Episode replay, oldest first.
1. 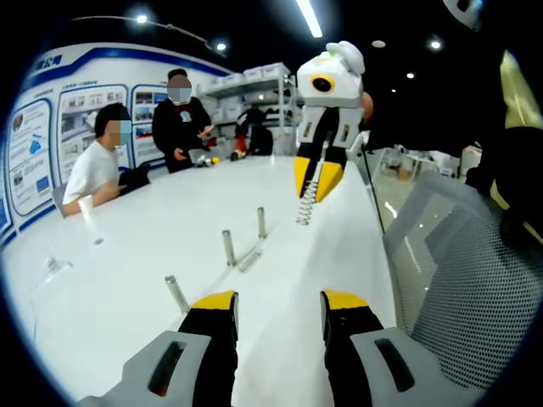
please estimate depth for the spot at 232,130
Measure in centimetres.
260.0 cm

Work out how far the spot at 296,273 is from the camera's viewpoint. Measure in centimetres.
24.3 cm

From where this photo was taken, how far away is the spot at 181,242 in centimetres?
31.2 cm

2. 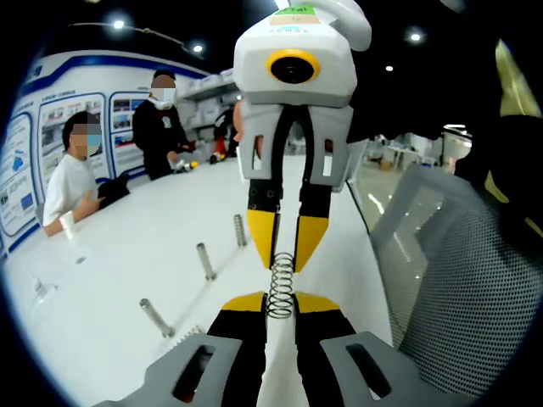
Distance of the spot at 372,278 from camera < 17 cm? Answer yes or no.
no

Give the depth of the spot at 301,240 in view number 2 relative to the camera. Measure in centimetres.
12.2 cm

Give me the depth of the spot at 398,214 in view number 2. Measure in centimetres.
25.9 cm

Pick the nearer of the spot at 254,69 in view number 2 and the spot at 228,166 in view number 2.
the spot at 254,69 in view number 2

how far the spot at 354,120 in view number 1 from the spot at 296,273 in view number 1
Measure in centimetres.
21.6 cm

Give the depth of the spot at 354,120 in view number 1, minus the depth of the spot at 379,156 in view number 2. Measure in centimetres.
-367.8 cm

